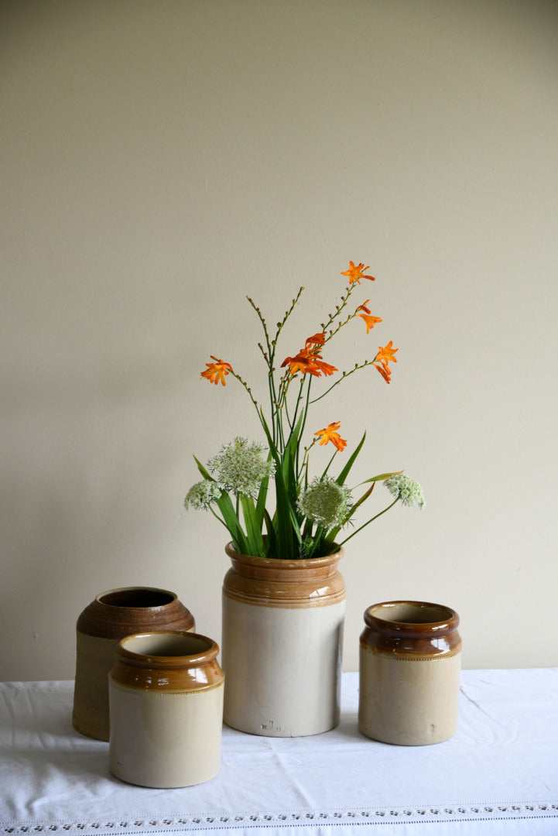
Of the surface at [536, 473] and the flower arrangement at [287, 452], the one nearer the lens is the flower arrangement at [287, 452].
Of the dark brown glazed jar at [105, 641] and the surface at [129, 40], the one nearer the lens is the dark brown glazed jar at [105, 641].
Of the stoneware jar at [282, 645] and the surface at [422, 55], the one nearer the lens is the stoneware jar at [282, 645].
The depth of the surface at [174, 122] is 1.91 m.
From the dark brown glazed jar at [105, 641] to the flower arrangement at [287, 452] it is 0.36 m.
